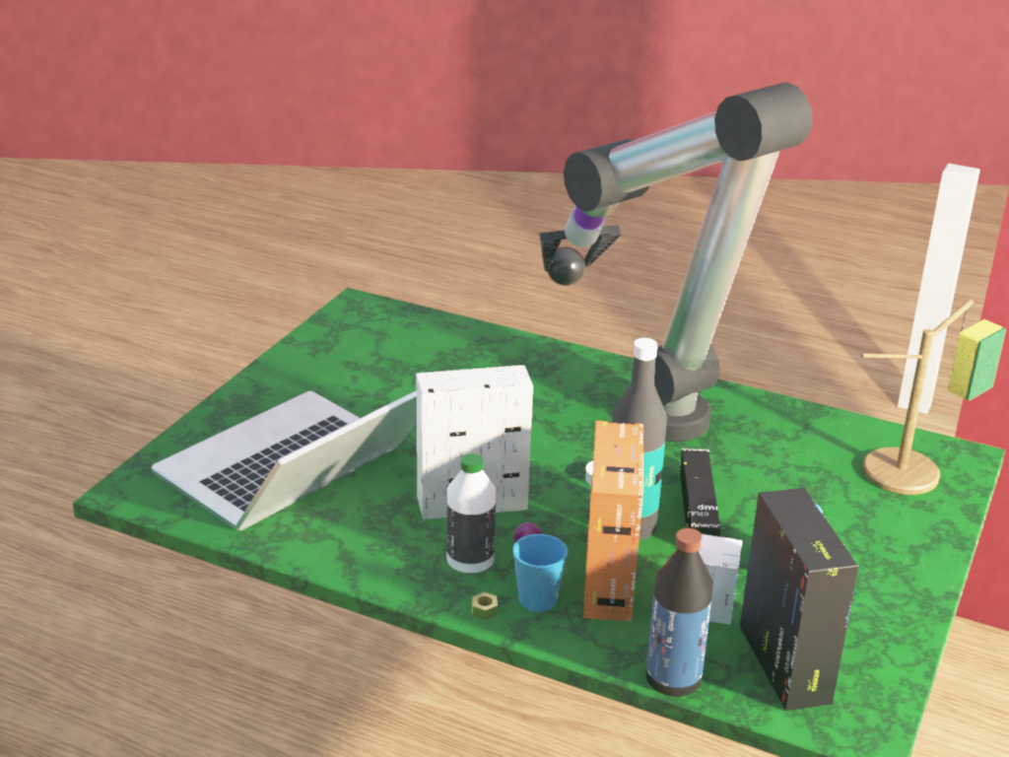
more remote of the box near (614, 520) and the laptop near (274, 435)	the laptop
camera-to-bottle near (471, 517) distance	193 cm
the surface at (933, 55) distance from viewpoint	503 cm
